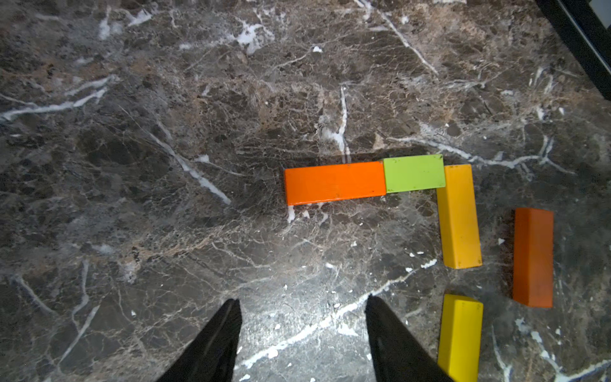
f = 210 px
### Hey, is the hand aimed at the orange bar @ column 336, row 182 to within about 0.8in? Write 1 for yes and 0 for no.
0

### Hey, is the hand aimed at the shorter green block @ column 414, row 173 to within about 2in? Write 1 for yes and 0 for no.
0

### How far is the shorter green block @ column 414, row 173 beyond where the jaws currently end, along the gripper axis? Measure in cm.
11.7cm

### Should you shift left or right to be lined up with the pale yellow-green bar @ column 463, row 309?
right

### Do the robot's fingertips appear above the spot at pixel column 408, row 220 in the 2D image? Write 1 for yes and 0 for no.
0

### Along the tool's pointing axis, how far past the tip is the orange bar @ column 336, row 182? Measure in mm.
103mm

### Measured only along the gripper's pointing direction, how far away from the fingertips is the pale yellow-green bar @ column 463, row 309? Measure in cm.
6.4cm

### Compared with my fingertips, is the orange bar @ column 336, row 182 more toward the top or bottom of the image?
top

